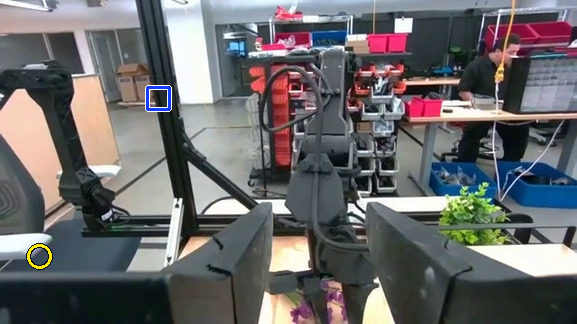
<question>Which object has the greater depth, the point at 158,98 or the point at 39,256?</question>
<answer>The point at 39,256.</answer>
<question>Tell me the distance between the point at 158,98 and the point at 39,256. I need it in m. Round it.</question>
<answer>Approx. 0.9m.</answer>
